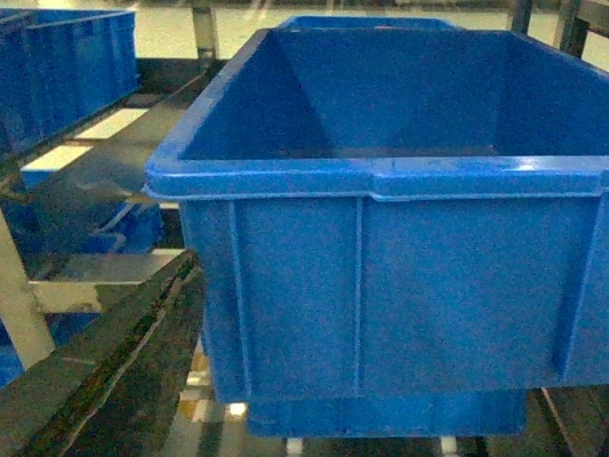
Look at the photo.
the crate @ <404, 199> along-axis offset from the jaw tips ... 0.146 metres.
